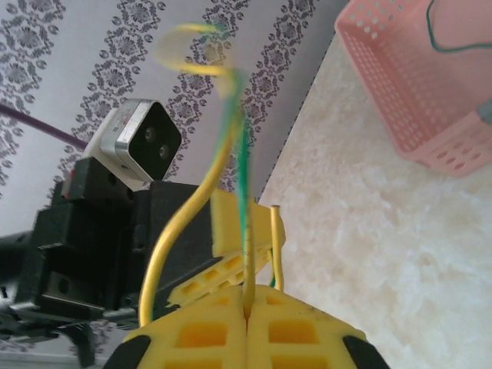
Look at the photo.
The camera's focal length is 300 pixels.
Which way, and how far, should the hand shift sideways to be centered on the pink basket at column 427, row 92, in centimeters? right 21.9 cm
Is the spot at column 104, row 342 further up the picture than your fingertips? no
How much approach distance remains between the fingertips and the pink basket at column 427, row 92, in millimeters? 304 mm
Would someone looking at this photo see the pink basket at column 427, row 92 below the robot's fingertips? no
